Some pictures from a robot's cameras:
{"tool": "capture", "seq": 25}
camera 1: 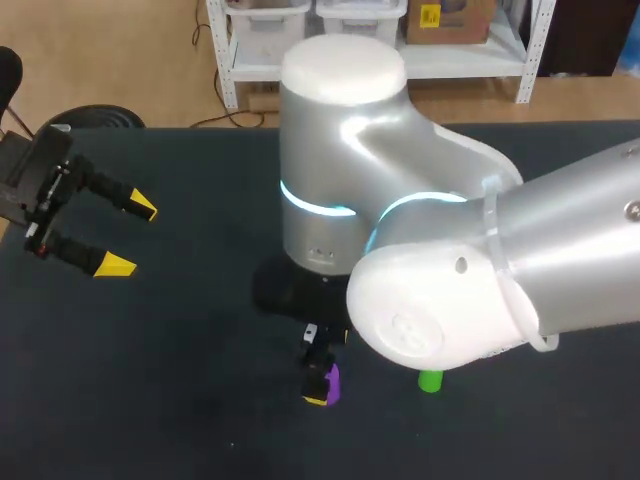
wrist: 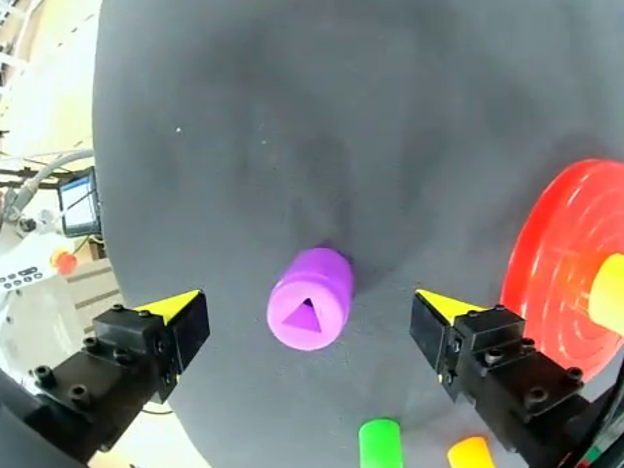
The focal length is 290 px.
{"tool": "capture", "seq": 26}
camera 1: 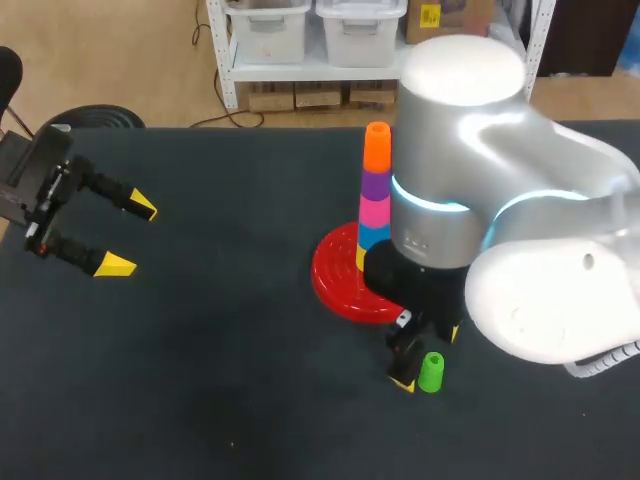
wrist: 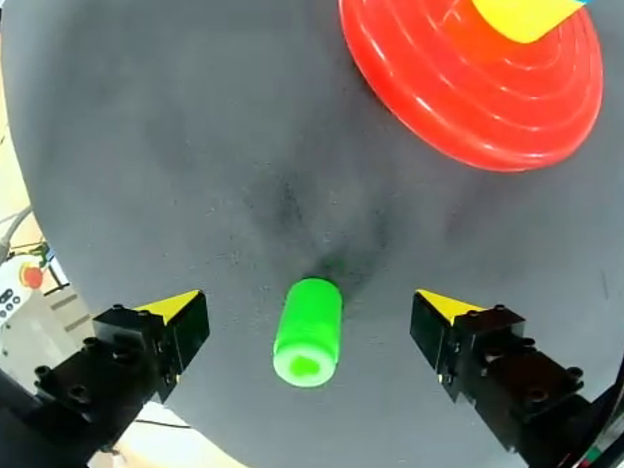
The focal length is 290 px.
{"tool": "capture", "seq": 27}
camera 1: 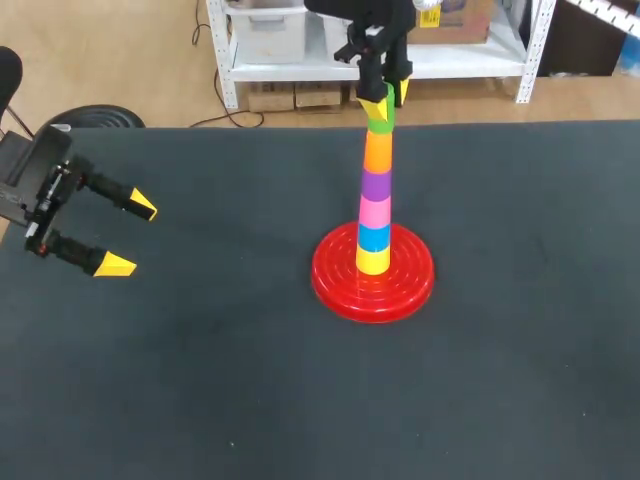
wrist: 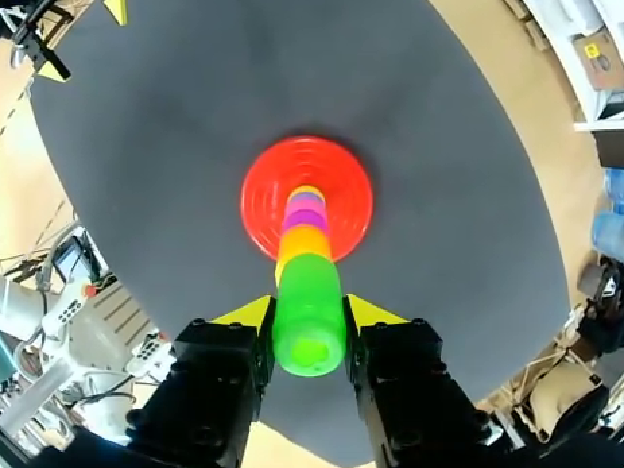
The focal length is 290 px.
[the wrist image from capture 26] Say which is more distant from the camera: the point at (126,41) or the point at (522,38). The point at (126,41).
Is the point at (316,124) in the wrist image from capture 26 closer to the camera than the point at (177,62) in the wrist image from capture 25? Yes.
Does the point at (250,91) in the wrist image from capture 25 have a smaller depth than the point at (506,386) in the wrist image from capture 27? Yes.
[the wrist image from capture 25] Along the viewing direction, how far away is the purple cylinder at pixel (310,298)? 10.2 centimetres.
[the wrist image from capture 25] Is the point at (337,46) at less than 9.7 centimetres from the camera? No.
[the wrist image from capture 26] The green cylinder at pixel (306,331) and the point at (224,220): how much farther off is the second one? 4.0 centimetres.
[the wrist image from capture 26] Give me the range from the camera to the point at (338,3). 10.8 centimetres.
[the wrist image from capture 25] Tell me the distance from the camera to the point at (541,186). 12.7 centimetres.
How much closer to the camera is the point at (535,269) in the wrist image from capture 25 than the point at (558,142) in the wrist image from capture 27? 91.4 centimetres.
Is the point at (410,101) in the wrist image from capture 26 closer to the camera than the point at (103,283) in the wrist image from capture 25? Yes.
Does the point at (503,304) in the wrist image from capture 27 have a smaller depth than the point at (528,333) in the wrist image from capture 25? No.
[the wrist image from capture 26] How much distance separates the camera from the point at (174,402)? 18.0 centimetres.
